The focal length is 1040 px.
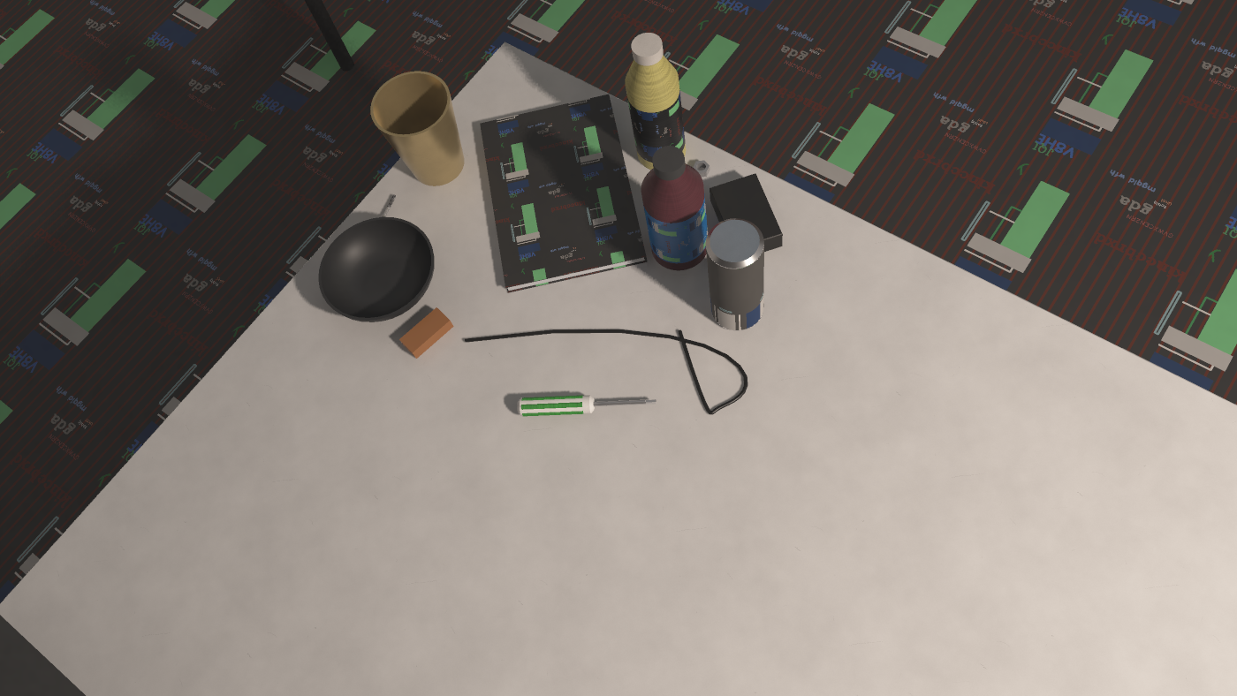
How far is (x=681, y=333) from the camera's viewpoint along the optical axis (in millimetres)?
1056

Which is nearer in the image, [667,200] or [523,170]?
[667,200]

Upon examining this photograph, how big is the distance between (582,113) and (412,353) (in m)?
0.338

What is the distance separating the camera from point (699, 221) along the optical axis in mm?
1027

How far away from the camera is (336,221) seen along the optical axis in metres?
1.916

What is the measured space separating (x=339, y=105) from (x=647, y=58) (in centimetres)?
119.6

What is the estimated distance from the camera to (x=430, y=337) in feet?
3.535

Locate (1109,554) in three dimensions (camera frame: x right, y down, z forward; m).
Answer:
(0.431, 0.181, 0.916)

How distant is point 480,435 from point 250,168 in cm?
119.2

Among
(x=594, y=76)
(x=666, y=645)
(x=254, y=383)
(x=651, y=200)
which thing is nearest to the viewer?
(x=666, y=645)

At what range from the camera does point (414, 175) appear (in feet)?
3.840

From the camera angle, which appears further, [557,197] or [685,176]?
[557,197]

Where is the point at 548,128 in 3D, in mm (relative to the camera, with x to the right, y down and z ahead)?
(-79, -248, 1178)

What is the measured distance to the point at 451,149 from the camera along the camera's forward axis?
113.2cm

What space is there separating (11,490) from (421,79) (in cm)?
116.1

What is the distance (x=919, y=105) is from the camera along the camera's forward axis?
1870mm

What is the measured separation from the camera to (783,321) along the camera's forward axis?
3.451 ft
